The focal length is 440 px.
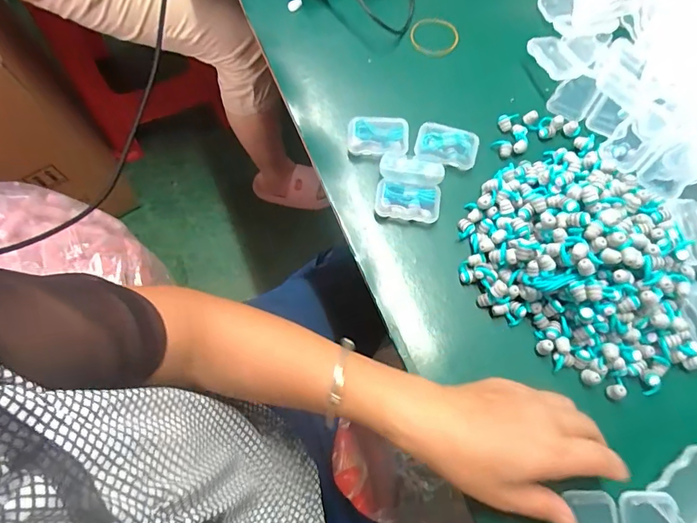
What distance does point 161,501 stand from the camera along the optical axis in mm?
257

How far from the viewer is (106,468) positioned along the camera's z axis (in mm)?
235

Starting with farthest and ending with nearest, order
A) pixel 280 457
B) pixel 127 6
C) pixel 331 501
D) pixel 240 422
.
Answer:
1. pixel 127 6
2. pixel 331 501
3. pixel 280 457
4. pixel 240 422

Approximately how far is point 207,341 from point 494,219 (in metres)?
0.25

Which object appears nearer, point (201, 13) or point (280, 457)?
point (280, 457)

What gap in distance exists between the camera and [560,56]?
1.408ft

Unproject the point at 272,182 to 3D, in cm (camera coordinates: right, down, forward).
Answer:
(-19.6, -20.5, 113.0)

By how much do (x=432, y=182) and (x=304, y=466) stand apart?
0.29 meters

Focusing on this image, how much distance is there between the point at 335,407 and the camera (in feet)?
0.95

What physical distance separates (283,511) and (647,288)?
0.34 meters

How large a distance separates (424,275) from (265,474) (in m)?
0.21

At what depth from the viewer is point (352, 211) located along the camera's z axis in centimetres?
38.6

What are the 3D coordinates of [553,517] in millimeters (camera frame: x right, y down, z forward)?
(132, 164, 278)

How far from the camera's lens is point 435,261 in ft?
1.22

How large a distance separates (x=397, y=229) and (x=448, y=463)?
0.19 metres

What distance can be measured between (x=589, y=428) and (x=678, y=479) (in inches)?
3.81

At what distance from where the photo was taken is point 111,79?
3.794 ft

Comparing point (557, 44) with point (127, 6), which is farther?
point (127, 6)

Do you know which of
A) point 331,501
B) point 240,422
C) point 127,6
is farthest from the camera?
point 127,6

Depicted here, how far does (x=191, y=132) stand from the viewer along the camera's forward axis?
1211 mm

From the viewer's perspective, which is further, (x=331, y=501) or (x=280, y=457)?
(x=331, y=501)

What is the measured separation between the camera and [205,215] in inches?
46.49

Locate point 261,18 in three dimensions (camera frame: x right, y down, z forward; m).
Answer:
(-0.091, -0.255, 0.459)
